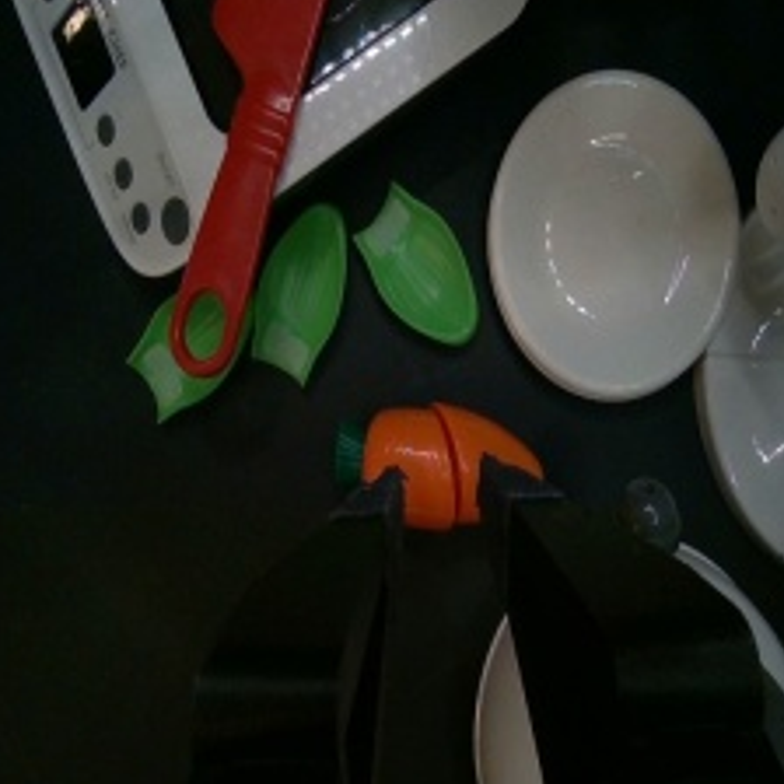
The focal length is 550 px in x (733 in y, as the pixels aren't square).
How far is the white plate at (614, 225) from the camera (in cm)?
21.1
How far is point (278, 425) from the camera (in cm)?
24.1
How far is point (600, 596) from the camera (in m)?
0.08
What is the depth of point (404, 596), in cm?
23.5
